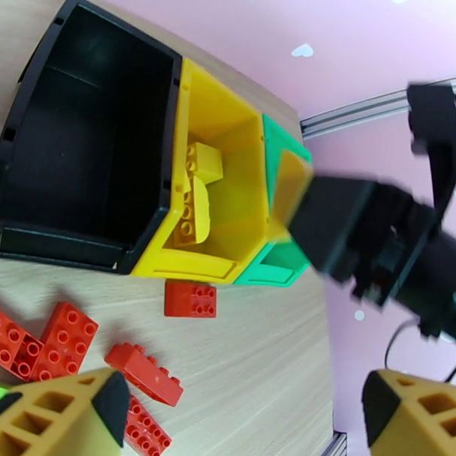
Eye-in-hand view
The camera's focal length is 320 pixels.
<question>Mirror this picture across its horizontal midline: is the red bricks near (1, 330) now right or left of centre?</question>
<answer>Left.</answer>
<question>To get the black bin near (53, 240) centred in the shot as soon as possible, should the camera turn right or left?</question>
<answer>Left.</answer>
